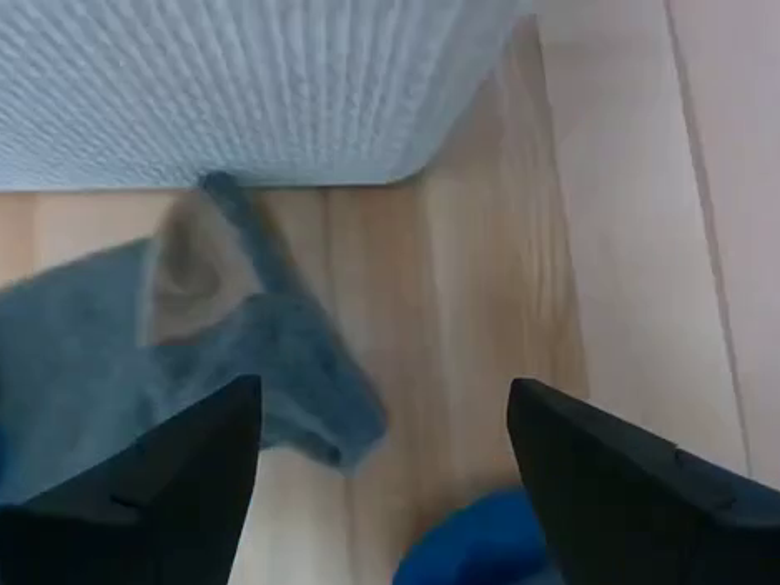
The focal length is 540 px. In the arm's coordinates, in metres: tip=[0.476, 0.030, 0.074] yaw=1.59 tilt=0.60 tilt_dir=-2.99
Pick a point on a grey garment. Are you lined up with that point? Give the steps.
Grey garment: at (83, 389)
Where the gripper would land if lowered straight down: (389, 412)
Error right in the image ≈ -0.097 m
Error up in the image ≈ 0.008 m
Image right, in the arm's axes = (cos(yaw), sin(yaw)) = (cos(1.59), sin(1.59)) = (-0.019, 1.000)
Image up, in the arm's axes = (-sin(yaw), cos(yaw)) = (-1.000, -0.019)
Move = error right × image right + error up × image up = -0.097 × (-0.019, 1.000) + 0.008 × (-1.000, -0.019) = (-0.006, -0.097) m
Goal = tip + move = (0.476, 0.030) + (-0.006, -0.097) = (0.470, -0.067) m
Length of the move = √((-0.006)² + (-0.097)²) = 0.097 m
Lined up (within 0.02 m)? 0.097 ≥ 0.02, so no
